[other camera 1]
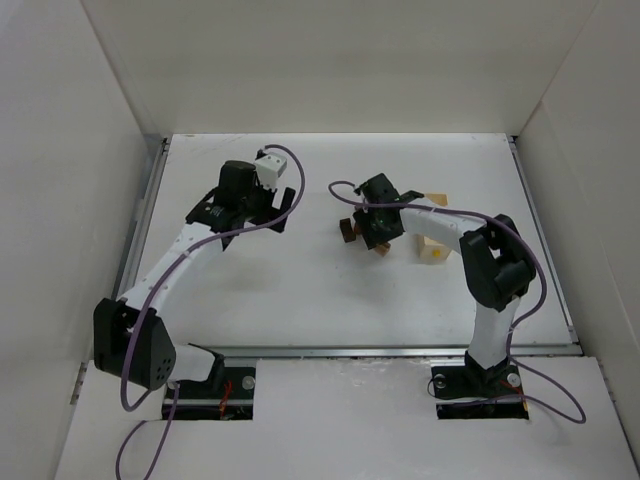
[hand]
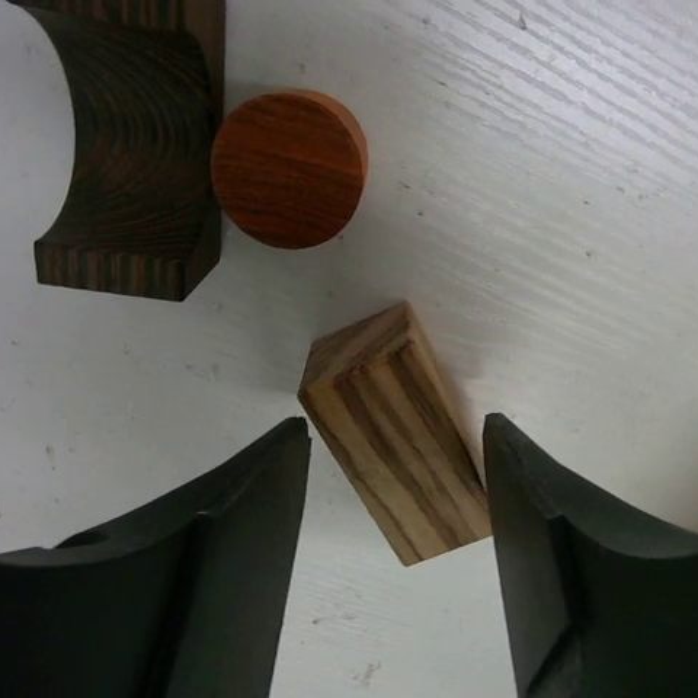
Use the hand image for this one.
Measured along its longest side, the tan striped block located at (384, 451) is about 64 millimeters.
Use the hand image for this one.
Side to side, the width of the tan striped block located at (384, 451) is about 30 millimeters.
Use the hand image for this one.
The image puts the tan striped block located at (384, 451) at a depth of 135 millimeters.
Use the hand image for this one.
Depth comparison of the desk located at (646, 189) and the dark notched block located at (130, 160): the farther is the desk.
